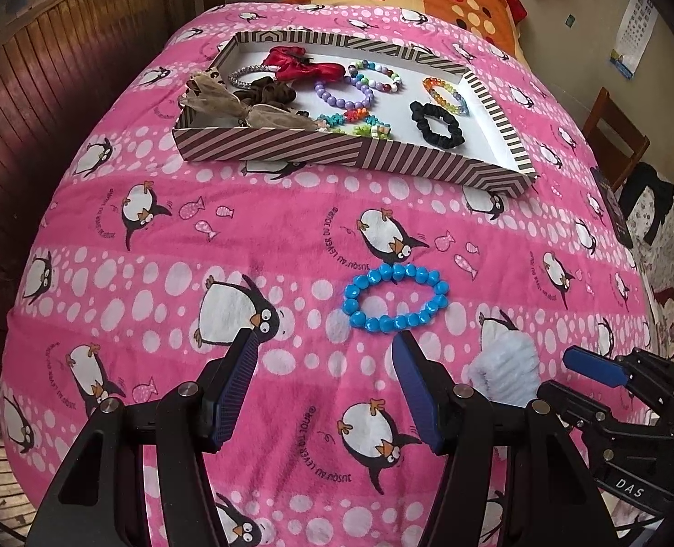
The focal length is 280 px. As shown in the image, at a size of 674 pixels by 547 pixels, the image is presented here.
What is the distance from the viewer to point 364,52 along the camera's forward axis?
294mm

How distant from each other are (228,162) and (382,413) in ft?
0.717

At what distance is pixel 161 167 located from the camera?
0.638 ft

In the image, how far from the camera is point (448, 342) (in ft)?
0.588

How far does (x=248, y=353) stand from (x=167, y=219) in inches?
5.37

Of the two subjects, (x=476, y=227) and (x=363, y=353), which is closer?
(x=363, y=353)

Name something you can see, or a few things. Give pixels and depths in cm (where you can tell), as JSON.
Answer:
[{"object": "striped cardboard tray", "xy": [354, 151], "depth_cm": 20.1}, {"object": "round blue faceted-bead bracelet", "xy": [396, 299]}]

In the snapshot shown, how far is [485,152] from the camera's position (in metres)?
0.268

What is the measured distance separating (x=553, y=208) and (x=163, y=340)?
408 millimetres

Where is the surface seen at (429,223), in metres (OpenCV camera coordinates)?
(0.073, -0.040, 0.214)

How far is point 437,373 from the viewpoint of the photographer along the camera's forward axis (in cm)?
8.8

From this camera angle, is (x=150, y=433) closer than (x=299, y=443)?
Yes

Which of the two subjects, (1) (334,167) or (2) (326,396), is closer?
(2) (326,396)

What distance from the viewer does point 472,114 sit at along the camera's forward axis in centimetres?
29.9

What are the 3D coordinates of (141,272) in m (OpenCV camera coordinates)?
(-0.134, 0.000, 0.161)

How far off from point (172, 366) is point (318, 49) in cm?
39.2

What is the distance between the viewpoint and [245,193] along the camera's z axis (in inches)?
7.78

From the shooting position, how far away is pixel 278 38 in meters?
0.268
